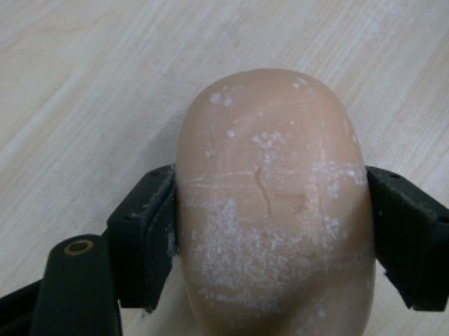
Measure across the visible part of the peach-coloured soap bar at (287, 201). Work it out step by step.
Actual size ≈ 5.3 cm
Endpoints: (178, 206), (369, 199)
Size in the image = √((369 - 178)² + (206 - 199)²) = 191 px
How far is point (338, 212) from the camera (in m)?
0.078
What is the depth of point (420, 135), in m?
0.136
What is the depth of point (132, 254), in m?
0.068
